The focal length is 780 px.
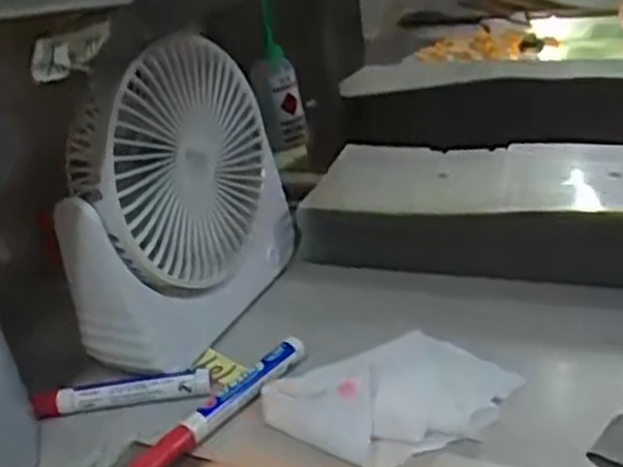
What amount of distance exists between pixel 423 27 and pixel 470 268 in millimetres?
1243

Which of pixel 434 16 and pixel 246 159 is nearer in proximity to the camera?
pixel 246 159

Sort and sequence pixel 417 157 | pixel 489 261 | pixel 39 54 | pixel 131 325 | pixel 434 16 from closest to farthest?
pixel 39 54
pixel 131 325
pixel 489 261
pixel 417 157
pixel 434 16

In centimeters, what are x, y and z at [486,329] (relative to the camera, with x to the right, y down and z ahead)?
(11.9, 6.5, 53.3)

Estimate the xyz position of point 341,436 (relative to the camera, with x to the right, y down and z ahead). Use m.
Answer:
(0.017, 0.112, 0.431)

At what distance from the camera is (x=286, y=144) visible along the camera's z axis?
0.92 metres

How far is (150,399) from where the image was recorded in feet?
1.64

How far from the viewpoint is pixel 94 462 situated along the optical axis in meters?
0.46

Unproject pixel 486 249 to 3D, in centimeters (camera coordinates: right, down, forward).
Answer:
(12.5, 1.1, 55.5)

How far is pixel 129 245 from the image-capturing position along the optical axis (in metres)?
0.47

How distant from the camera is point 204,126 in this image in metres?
0.52

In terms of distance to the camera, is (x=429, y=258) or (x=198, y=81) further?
(x=429, y=258)

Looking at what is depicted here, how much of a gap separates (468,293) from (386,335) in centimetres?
6.7

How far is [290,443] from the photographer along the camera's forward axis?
17.51 inches

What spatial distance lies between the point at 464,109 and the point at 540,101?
0.09 m

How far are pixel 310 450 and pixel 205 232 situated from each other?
17.1 centimetres

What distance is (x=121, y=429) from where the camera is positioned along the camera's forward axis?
501 millimetres

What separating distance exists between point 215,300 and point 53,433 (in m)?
0.15

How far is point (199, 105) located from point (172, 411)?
20.2 centimetres

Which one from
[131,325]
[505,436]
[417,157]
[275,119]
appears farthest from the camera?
[275,119]

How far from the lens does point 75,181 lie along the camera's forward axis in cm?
48.1

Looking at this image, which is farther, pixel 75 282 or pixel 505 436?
pixel 75 282

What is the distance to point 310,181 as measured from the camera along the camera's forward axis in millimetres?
805
